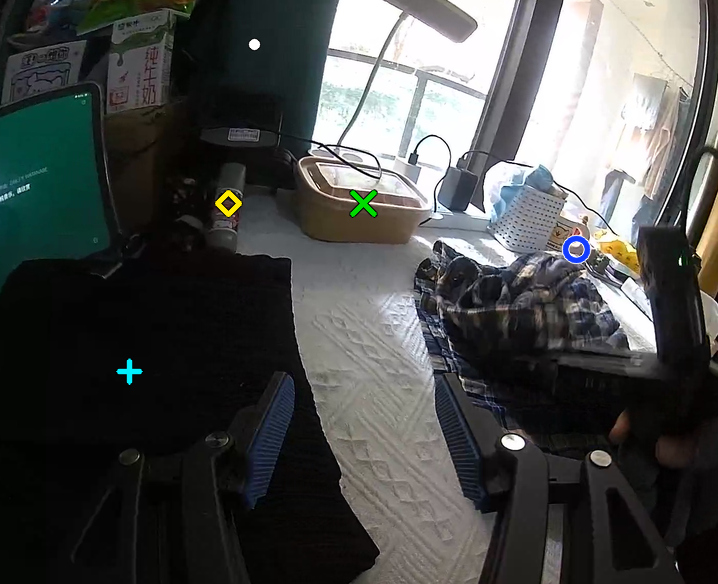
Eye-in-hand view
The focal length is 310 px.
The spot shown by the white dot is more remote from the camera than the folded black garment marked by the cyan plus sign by 133 mm.
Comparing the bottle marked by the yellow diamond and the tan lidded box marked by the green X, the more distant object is the tan lidded box.
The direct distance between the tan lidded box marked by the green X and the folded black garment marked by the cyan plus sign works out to 263 mm.
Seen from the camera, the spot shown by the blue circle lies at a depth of 531 mm.
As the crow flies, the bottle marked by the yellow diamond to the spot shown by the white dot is 212 mm.
